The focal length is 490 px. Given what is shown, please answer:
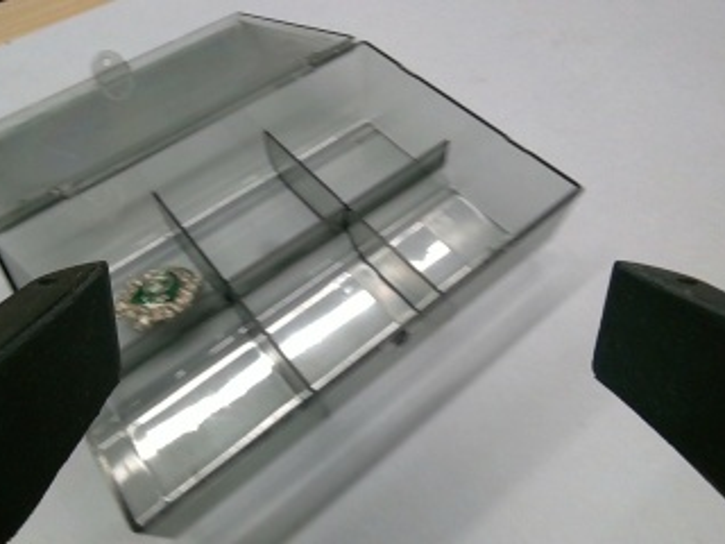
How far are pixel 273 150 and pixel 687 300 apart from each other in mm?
190

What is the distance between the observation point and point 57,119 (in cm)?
26.3

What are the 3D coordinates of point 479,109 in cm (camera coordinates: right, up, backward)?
(6.3, 8.8, -27.4)

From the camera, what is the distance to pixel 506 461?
0.584ft

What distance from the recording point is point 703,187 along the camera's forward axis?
0.814ft

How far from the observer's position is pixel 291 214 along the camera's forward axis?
23.2cm

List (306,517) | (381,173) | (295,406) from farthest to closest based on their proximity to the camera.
(381,173)
(306,517)
(295,406)

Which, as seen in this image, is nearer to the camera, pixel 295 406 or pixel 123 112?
pixel 295 406

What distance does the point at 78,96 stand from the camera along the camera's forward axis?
27.4 cm

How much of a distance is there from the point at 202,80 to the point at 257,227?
11.7 cm

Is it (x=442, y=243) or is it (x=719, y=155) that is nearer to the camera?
(x=442, y=243)

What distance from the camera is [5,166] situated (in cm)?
24.0

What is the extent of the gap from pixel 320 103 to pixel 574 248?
0.14m

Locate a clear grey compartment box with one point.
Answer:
(384, 214)

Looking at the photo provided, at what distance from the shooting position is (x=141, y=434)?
0.17 m

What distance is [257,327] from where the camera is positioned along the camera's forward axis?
180 mm

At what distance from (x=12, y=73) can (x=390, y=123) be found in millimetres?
240

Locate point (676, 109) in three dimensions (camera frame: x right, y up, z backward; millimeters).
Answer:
(167, 87, -276)
